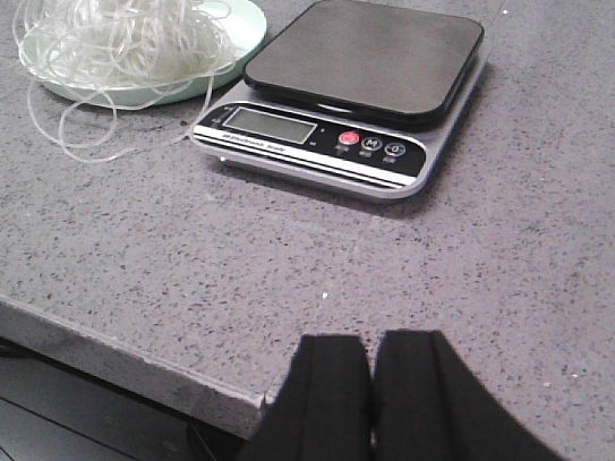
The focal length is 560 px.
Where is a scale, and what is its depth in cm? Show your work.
Position in the image: (348, 105)
Edges: (246, 65), (458, 119)
Apparent size = sqrt((458 - 246)^2 + (119 - 65)^2) = 219 px
Actual size ≈ 14.4 cm
Distance from the camera = focal length * actual size / apparent size = 560 * 14.4 / 219 = 36.8 cm
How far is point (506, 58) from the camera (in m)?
0.46
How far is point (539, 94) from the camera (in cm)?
41.8
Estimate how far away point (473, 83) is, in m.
0.39
